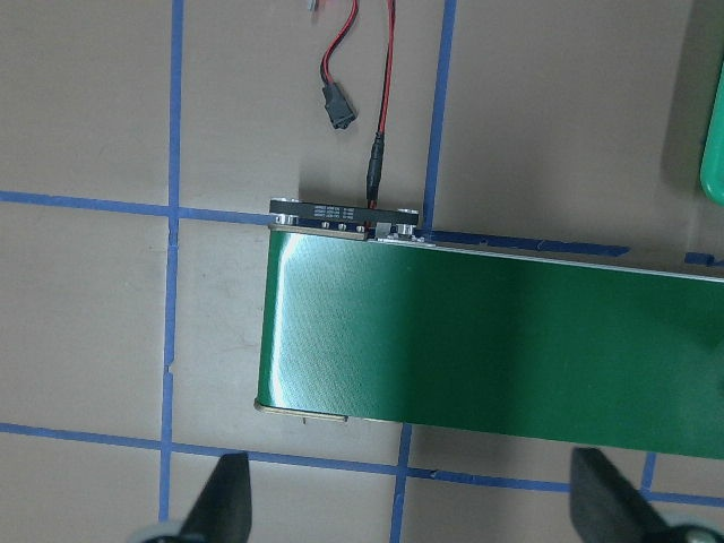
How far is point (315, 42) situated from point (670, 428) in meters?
0.45

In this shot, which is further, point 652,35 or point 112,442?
point 112,442

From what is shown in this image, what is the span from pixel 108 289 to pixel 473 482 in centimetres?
40.7

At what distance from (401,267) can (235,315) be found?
0.18m

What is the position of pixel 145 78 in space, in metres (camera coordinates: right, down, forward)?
(-0.200, -0.178, 0.478)

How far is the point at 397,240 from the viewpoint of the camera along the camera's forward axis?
1.387 feet

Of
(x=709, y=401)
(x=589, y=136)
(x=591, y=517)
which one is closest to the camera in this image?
(x=591, y=517)

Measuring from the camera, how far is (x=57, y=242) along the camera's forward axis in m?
0.51

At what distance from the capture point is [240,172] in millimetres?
487

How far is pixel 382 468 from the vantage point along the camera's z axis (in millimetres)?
525

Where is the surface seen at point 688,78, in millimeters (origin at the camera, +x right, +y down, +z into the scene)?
(281, -170, 455)

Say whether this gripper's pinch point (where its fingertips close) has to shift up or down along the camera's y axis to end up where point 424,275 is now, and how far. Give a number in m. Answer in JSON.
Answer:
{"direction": "up", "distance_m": 0.056}

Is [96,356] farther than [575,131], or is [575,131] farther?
[96,356]

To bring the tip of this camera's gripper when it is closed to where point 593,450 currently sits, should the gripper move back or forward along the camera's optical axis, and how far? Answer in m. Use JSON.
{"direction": "back", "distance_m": 0.020}

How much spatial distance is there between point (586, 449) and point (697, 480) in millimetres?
483

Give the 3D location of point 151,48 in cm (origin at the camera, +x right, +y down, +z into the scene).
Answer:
(-19.3, -20.4, 47.3)

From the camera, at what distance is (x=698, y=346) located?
421 mm

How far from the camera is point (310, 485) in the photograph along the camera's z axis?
0.53 meters

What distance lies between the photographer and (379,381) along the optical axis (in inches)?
17.09

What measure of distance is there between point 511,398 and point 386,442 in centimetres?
14.9

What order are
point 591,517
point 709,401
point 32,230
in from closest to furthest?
point 591,517, point 709,401, point 32,230

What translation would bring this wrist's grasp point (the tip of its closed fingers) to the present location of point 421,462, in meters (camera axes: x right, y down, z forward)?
(0.044, 0.130, 0.362)

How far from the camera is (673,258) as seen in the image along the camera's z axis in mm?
479

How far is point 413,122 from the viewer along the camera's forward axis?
18.59 inches

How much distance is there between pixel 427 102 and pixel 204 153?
0.21 metres

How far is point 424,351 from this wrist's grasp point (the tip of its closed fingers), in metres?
0.27
